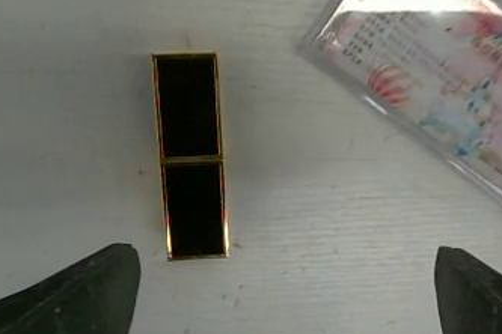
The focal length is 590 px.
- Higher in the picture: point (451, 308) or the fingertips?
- the fingertips
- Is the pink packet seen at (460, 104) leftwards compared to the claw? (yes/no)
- no
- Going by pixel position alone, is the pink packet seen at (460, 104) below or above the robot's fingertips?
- above
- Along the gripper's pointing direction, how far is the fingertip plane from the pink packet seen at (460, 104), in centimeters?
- approx. 8.8 centimeters
